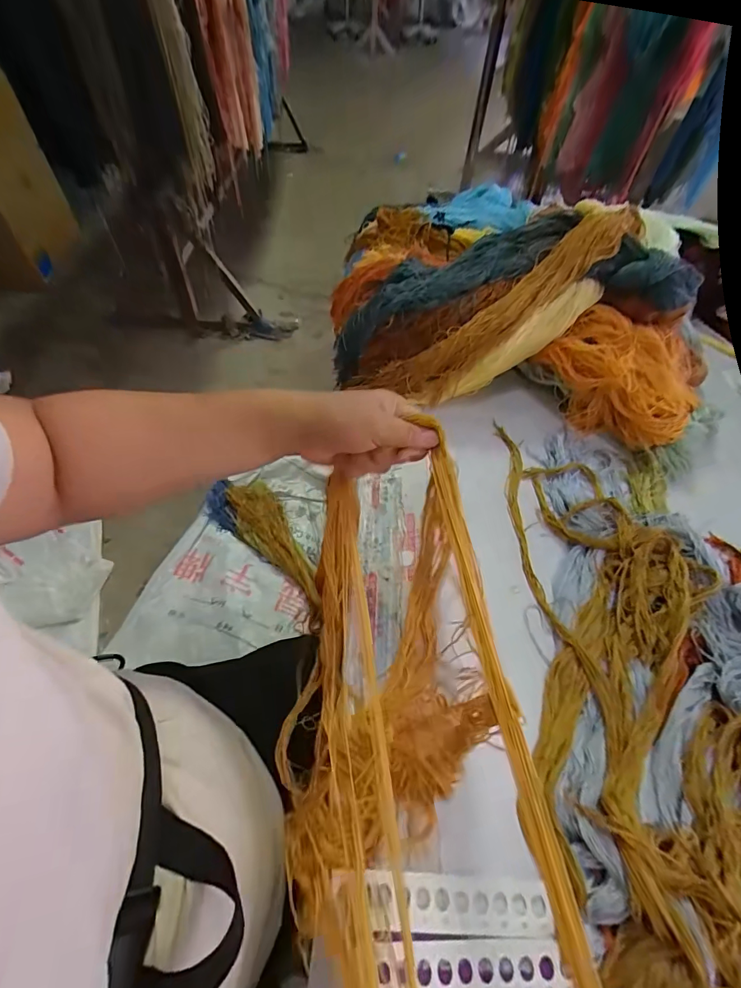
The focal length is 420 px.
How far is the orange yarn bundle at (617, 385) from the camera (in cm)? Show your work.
Opposite edges: (579, 317), (681, 435)
Real size ~ 20.3 cm
Apparent size = sqrt((681 - 579)**2 + (435 - 317)**2) = 156 px
Depth = focal length * real size / apparent size = 420 * 20.3 / 156 = 54.7 cm
